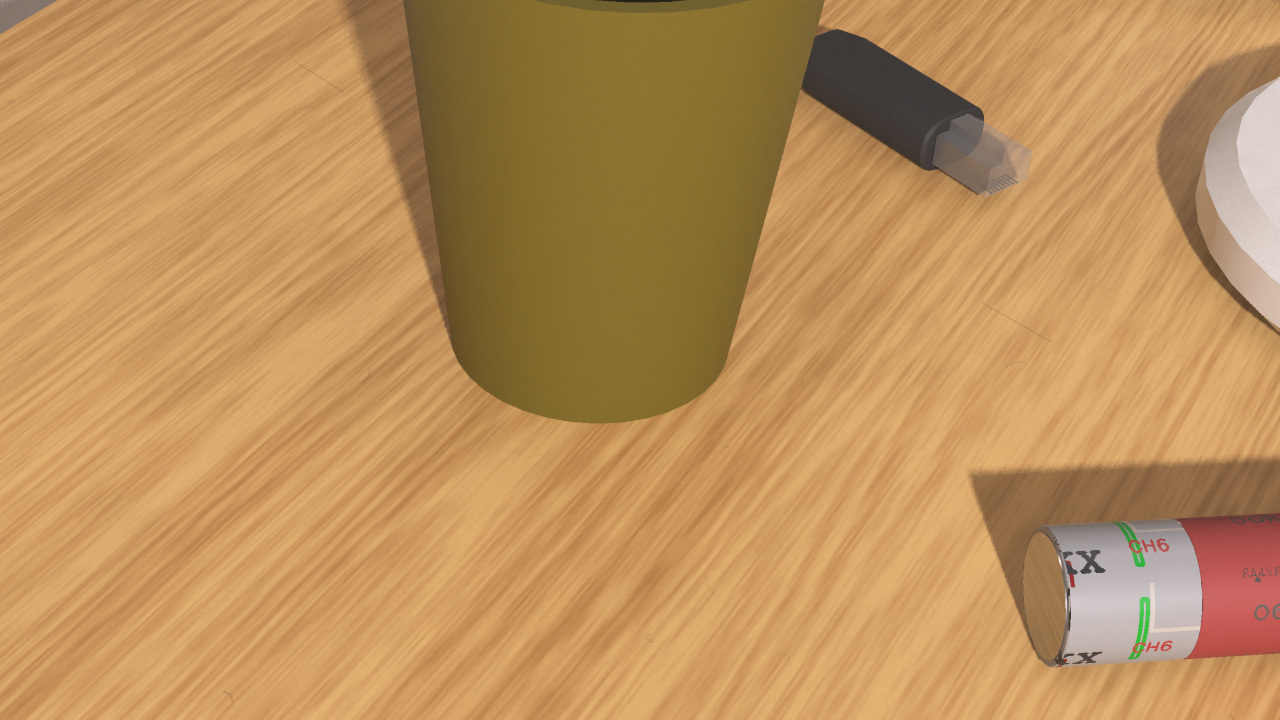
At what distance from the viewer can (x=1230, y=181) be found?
420 mm

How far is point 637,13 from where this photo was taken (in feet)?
1.044

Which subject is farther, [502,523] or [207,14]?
[207,14]

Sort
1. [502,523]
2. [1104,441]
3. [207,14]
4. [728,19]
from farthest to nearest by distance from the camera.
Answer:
[207,14]
[1104,441]
[502,523]
[728,19]

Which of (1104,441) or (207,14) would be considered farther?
(207,14)

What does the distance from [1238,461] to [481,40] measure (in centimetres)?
14.8

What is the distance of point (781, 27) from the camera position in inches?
13.10

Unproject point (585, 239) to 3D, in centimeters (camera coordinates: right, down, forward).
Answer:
(-0.8, -1.9, 34.8)

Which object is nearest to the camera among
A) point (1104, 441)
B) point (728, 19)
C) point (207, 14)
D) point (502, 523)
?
point (728, 19)

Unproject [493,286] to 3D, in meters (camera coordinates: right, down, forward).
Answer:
(-0.023, -0.012, 0.362)

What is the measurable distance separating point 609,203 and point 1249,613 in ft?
0.368

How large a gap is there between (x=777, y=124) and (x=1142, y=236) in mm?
112

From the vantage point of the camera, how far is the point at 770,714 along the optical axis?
0.326 meters

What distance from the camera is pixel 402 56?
1.537 ft

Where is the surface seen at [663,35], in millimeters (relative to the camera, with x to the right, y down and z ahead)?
(3, -46, 322)

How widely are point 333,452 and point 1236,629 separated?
0.471 feet

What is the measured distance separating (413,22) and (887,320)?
0.110 meters

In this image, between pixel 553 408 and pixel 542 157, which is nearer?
pixel 542 157

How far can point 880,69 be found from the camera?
45.3cm

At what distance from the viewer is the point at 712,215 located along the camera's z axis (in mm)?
352

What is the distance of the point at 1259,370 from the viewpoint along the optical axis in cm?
40.1

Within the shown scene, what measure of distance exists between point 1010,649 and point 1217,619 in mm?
31

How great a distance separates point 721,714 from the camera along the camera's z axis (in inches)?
12.83
